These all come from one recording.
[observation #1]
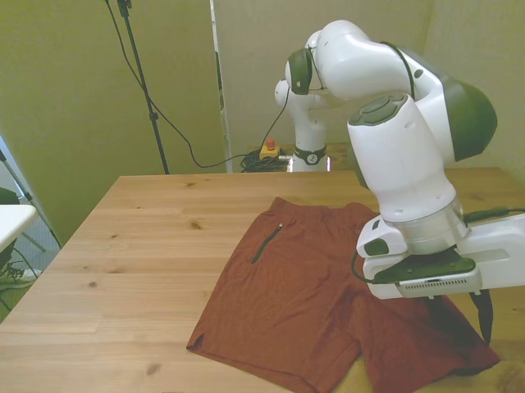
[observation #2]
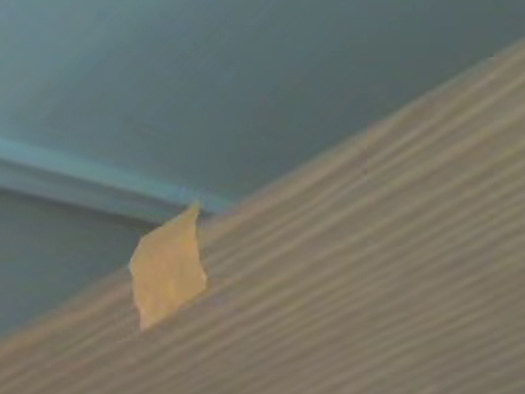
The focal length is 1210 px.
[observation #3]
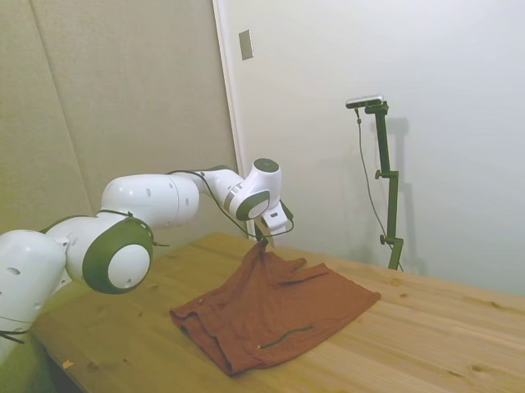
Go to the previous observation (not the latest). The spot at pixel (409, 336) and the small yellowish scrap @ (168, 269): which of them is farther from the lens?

Looks like the small yellowish scrap @ (168, 269).

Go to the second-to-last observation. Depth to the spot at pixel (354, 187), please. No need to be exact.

258 mm, roughly.

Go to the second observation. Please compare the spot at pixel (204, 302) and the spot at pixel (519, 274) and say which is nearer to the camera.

The spot at pixel (519, 274) sits closer.

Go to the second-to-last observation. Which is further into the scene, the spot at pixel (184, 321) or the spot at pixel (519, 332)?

The spot at pixel (184, 321) is the more distant one.

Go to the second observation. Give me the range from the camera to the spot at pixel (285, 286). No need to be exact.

Close to 265 mm.

